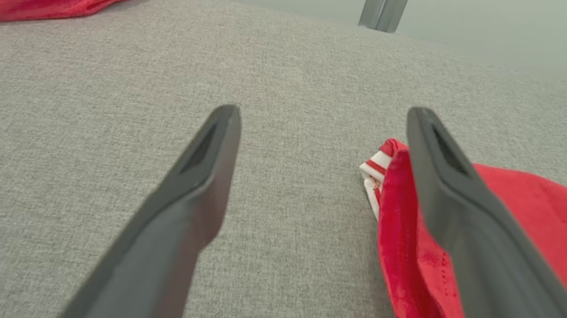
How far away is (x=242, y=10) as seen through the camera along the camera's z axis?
42.1 centimetres

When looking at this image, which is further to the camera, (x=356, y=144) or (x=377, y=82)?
(x=377, y=82)

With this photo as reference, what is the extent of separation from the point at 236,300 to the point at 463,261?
14.3cm

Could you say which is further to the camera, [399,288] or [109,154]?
[109,154]

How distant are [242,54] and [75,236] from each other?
0.623 ft

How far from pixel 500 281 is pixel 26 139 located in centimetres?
25.0

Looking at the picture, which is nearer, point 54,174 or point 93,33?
point 54,174

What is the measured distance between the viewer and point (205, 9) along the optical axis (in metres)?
0.405

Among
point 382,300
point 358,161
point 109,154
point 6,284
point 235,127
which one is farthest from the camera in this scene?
point 358,161

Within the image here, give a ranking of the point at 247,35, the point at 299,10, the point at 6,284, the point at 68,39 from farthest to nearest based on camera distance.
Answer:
the point at 299,10 → the point at 247,35 → the point at 68,39 → the point at 6,284

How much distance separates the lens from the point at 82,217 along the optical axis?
21.2 cm

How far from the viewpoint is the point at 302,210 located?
0.236 m

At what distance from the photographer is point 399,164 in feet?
0.685

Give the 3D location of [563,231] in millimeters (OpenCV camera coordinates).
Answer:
(139, 37, 204)

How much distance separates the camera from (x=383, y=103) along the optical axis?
1.063 ft

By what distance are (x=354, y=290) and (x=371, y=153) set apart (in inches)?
3.87

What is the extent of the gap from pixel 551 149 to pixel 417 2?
1.586ft

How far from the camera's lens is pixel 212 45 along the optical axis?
34.2 cm

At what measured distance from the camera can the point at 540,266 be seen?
6.5 centimetres

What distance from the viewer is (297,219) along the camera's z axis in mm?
232

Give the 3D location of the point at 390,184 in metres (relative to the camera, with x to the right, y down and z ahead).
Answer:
(0.053, 0.012, 0.210)

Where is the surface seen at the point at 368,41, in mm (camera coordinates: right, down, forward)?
(89, -122, 418)

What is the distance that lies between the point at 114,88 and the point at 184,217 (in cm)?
23.0
